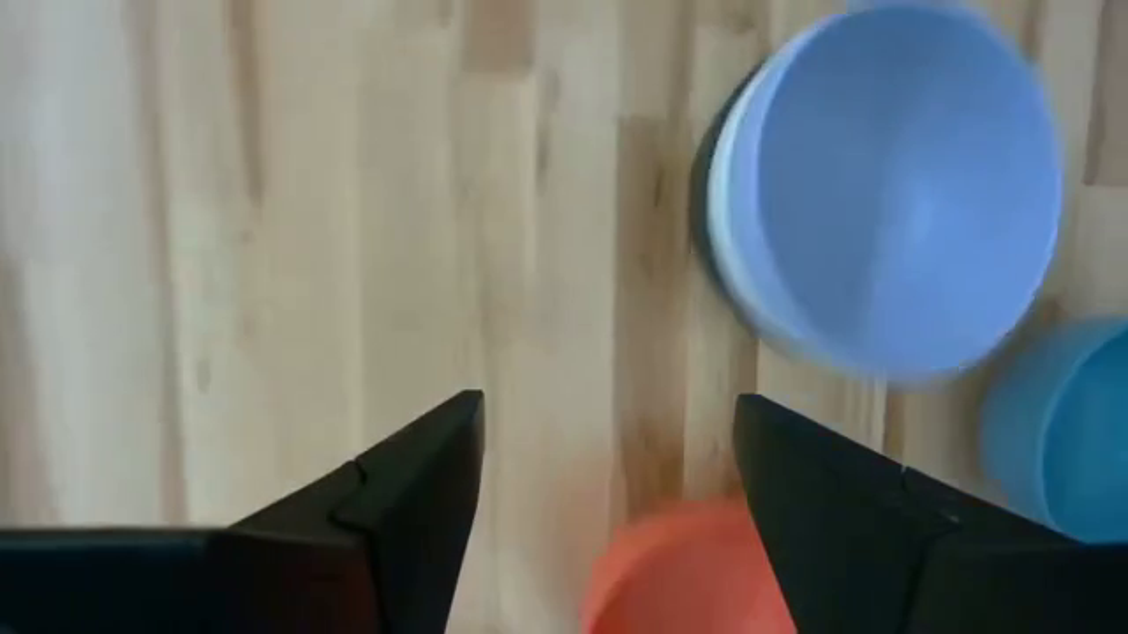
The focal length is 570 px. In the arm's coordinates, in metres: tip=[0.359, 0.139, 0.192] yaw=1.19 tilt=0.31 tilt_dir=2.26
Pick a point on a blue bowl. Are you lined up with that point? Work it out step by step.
Blue bowl: at (1063, 442)
Where the gripper would land: (530, 328)
Gap right in the image ~ 0.345 m
Gap up in the image ~ -0.081 m
Image right, in the arm's axes = (cos(yaw), sin(yaw)) = (cos(1.19), sin(1.19)) = (0.372, 0.928)
Image up, in the arm's axes = (-sin(yaw), cos(yaw)) = (-0.928, 0.372)
Move = gap right * image right + gap up * image up = 0.345 * (0.372, 0.928) + (-0.081) * (-0.928, 0.372) = (0.204, 0.290) m
Goal = tip + move = (0.359, 0.139) + (0.204, 0.290) = (0.563, 0.429) m
Distance to move = sqrt(0.204**2 + 0.290**2) = 0.355 m
Lined up (within 0.02 m)? 0.355 >= 0.02, so no
